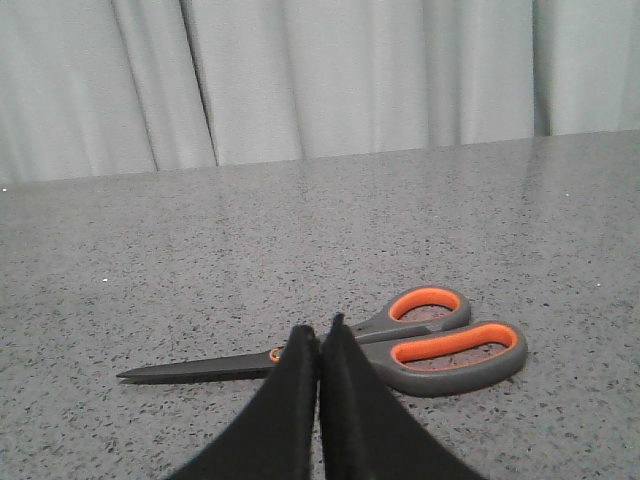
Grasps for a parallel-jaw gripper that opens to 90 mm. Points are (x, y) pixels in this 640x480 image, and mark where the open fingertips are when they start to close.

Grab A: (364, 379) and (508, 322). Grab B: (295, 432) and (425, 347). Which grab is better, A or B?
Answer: A

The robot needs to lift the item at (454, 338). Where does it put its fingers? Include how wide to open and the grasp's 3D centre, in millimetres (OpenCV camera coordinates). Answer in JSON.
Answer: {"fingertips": [[351, 350], [535, 354]], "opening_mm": 90, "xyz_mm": [60, 67, 250]}

